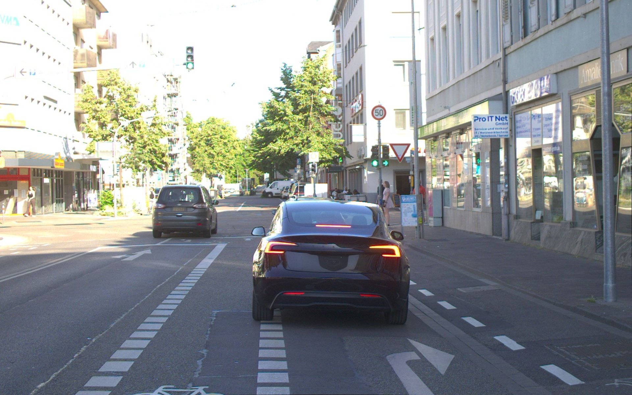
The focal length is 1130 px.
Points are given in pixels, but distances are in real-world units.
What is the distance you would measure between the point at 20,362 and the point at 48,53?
58.7 metres

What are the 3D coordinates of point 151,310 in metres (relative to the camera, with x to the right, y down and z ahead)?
(-2.14, 1.53, 14.84)

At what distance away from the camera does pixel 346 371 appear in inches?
387

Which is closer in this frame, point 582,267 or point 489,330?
point 489,330

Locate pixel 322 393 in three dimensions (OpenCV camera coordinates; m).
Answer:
(0.07, 1.55, 8.77)

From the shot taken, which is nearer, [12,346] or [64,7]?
[12,346]

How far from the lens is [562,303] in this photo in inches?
583

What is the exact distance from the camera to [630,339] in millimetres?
11304

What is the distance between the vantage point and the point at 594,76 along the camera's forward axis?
22167mm

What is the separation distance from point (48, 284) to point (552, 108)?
1233 cm

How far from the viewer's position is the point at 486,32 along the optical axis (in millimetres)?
34379

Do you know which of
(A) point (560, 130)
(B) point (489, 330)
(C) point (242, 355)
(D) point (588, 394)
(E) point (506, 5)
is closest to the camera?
(D) point (588, 394)

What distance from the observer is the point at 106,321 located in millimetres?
13545

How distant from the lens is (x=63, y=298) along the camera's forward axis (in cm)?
1636

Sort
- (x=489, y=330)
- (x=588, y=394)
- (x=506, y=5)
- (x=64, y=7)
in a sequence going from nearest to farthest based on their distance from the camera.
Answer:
(x=588, y=394) → (x=489, y=330) → (x=506, y=5) → (x=64, y=7)

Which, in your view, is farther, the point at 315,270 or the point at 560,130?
the point at 560,130

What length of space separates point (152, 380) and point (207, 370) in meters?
0.61

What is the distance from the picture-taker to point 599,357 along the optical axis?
1032cm

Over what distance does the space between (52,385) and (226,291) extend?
8760mm

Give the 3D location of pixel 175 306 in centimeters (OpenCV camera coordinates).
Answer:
(-189, 153, 1542)

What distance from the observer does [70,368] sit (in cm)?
997

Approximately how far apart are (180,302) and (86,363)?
18.5 ft

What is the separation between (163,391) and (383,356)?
278 cm
